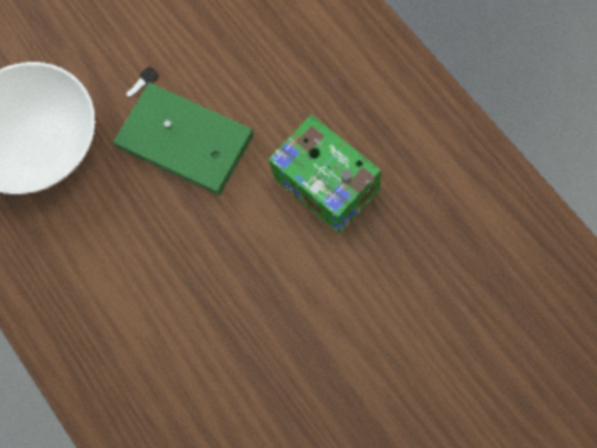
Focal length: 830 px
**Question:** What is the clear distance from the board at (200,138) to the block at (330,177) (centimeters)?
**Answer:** 4.7

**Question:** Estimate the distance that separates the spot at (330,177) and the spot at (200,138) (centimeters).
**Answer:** 17.1

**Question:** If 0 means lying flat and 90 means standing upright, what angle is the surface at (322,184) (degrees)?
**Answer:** 0

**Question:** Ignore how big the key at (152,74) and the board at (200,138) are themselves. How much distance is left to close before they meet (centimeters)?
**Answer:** 0.7

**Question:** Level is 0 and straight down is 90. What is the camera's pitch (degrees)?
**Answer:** 71

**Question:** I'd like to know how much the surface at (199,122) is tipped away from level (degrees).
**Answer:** 0

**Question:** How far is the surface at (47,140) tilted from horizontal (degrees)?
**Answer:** 0

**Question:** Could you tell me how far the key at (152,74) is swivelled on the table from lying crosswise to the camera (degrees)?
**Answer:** 45

